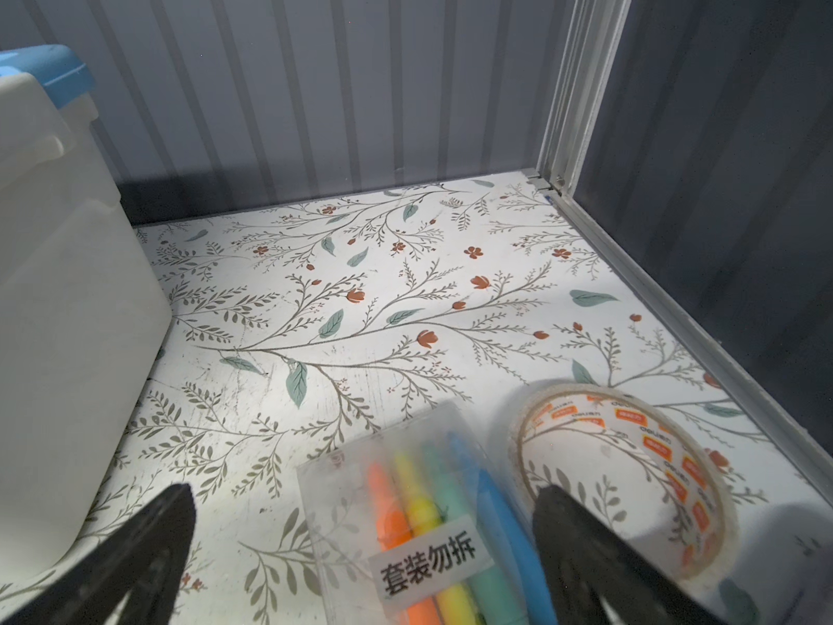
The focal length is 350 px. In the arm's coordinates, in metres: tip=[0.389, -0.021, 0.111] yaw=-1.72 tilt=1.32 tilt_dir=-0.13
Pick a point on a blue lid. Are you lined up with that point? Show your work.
Blue lid: at (51, 63)
Spot straight below the gripper: (377, 585)
Error right in the image ≈ -0.150 m
Error up in the image ≈ 0.173 m
Image right, in the arm's axes = (cos(yaw), sin(yaw)) = (cos(-1.72), sin(-1.72)) = (-0.149, -0.989)
Image up, in the arm's axes = (-sin(yaw), cos(yaw)) = (0.989, -0.149)
Move = error right × image right + error up × image up = -0.150 × (-0.149, -0.989) + 0.173 × (0.989, -0.149) = (0.193, 0.123) m
Goal = tip + move = (0.389, -0.021) + (0.193, 0.123) = (0.582, 0.102) m
Distance to move = √(0.193² + 0.123²) = 0.229 m
Lined up (within 0.02 m)? 0.229 ≥ 0.02, so no
